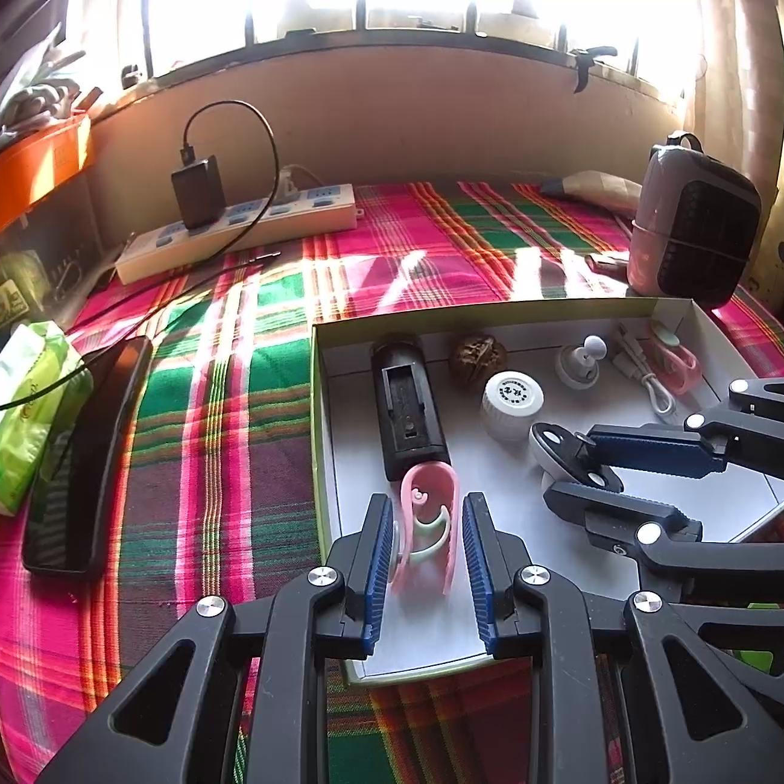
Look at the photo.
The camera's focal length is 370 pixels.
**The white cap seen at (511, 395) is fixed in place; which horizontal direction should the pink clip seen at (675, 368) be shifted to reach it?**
Left

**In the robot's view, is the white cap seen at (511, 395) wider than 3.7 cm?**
No

